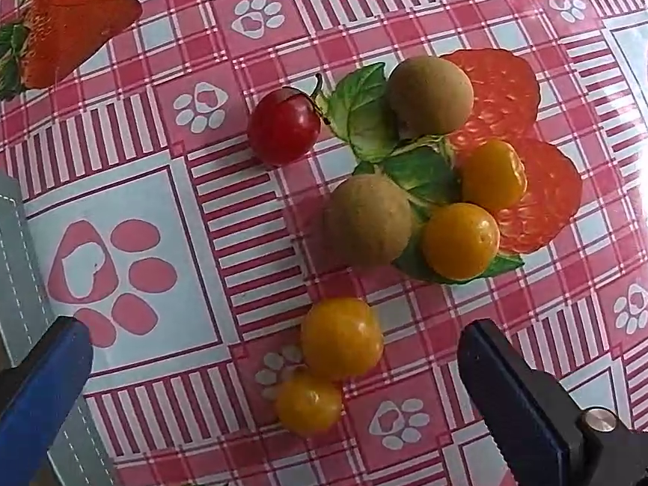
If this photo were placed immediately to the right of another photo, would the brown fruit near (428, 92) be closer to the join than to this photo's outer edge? no
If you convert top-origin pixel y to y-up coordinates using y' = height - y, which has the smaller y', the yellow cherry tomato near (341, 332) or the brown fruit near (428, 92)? the yellow cherry tomato
